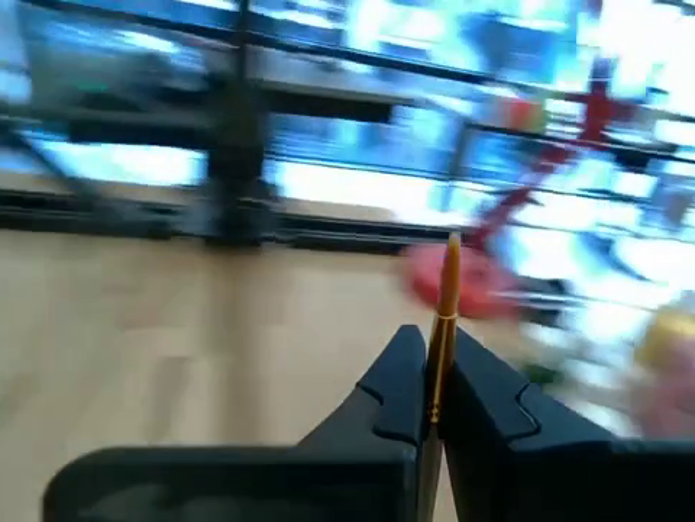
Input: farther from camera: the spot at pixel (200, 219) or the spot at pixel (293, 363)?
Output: the spot at pixel (200, 219)
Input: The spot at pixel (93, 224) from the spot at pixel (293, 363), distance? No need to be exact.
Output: 33 centimeters
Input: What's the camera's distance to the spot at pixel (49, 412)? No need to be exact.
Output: 35 centimeters
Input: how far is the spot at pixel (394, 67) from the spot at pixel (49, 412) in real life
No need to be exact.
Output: 307 centimeters
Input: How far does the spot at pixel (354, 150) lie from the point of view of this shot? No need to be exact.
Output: 308 centimeters
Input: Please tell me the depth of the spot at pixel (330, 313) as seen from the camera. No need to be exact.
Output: 51 centimeters
